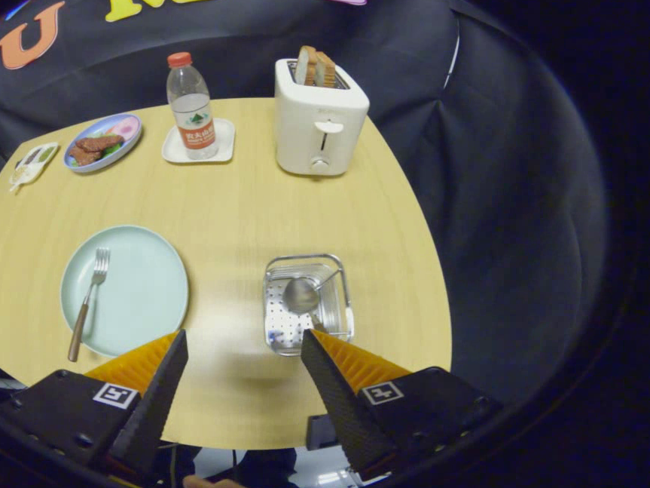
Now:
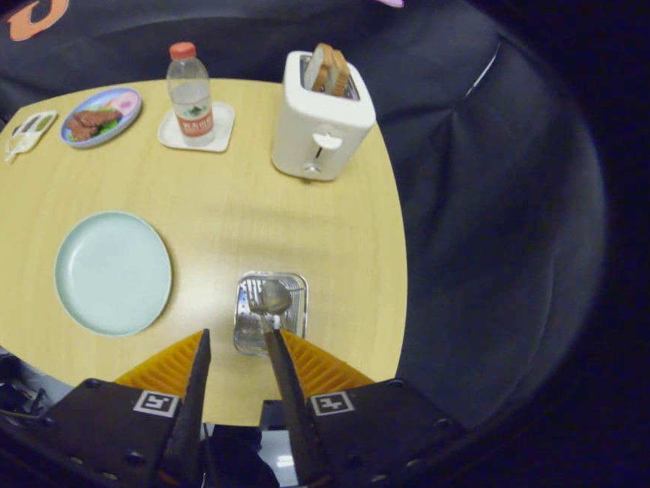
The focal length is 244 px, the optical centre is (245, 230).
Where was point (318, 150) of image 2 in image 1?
[323, 140]
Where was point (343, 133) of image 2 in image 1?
[343, 117]
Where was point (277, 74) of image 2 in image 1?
[269, 86]
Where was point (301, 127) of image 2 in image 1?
[302, 117]
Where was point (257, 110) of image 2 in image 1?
[255, 123]
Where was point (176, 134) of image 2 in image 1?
[180, 150]
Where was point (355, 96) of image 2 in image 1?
[344, 86]
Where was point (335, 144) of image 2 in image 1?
[337, 129]
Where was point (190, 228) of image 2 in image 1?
[204, 236]
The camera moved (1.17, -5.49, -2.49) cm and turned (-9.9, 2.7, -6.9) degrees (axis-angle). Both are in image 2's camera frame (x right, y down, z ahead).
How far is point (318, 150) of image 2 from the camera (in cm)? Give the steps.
Match in image 1: (323, 140)
Lens distortion: too large to triangulate
Estimated depth ≈ 30.9 cm
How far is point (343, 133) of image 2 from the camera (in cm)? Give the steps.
Match in image 1: (343, 117)
Lens distortion: too large to triangulate
Estimated depth ≈ 26.3 cm
